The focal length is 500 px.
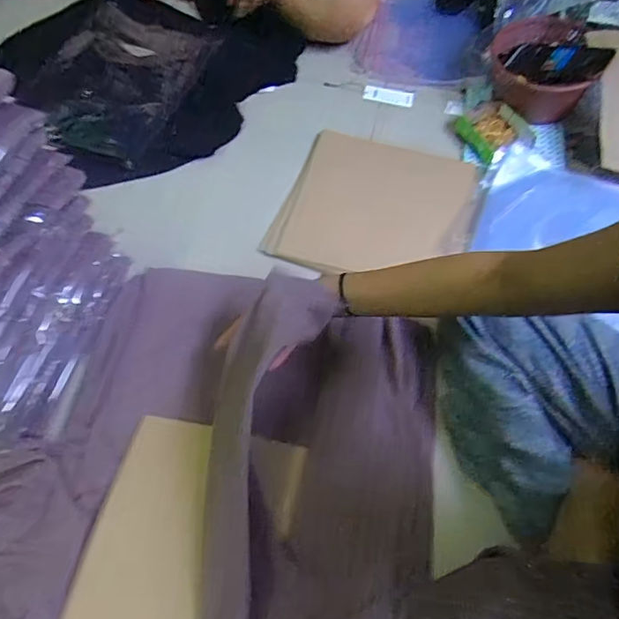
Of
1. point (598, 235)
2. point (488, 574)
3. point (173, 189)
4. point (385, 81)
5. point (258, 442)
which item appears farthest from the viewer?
point (385, 81)

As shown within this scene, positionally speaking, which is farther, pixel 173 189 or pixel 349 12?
pixel 349 12

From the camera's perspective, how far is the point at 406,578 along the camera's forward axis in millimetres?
511

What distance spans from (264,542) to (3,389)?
316 millimetres

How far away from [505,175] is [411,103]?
23.6 cm

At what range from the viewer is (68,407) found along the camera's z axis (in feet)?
1.903

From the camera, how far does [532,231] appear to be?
2.419 feet

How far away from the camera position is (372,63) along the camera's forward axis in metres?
0.932

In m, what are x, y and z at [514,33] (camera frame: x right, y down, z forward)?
(0.343, -0.462, 0.829)

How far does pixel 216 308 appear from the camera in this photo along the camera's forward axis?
66.4 cm

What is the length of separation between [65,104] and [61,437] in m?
0.533

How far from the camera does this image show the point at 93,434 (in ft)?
1.866

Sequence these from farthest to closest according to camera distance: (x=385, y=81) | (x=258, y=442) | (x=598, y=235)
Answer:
(x=385, y=81) → (x=258, y=442) → (x=598, y=235)

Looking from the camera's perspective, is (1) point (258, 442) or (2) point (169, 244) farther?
(2) point (169, 244)

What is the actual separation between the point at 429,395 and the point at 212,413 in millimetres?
257

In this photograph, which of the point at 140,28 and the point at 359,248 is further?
the point at 140,28

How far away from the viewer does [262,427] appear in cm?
57.3

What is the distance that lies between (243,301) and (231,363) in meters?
0.120

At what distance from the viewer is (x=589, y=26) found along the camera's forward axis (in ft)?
2.655

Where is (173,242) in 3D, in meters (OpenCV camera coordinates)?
(-0.221, -0.108, 0.808)

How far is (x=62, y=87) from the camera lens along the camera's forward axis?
79.4cm

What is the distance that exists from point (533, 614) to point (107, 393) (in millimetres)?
497

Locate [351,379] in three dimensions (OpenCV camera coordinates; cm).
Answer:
(5.1, 8.5, 59.9)
